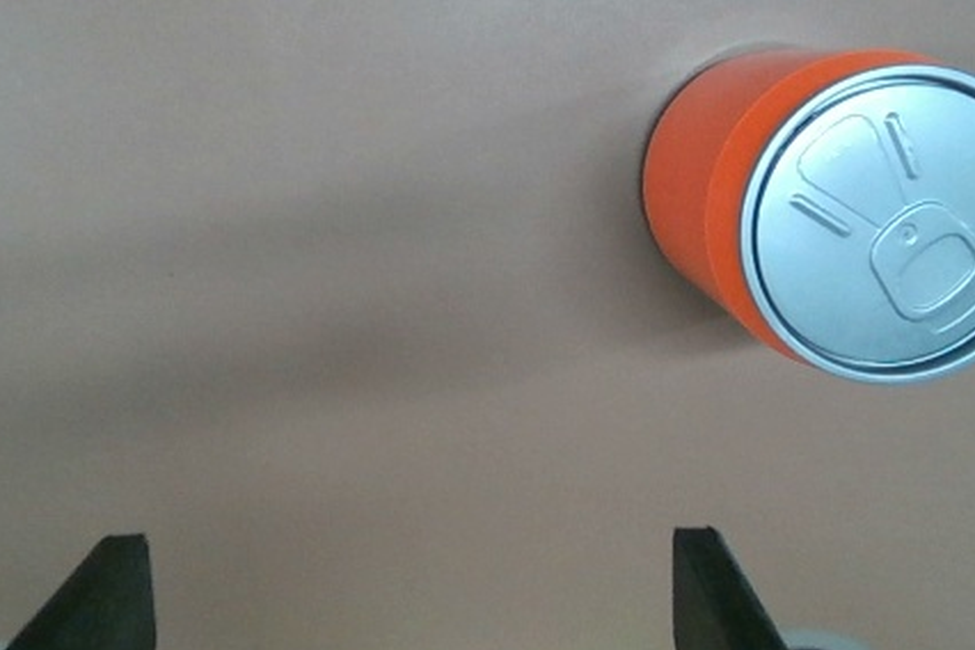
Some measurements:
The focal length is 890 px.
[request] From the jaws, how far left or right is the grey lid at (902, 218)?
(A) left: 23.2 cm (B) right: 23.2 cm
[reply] (B) right: 23.2 cm
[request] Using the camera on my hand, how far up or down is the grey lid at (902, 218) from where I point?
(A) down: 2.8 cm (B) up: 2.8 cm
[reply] (B) up: 2.8 cm
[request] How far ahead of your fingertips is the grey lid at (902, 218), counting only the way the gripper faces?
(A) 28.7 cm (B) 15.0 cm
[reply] (A) 28.7 cm
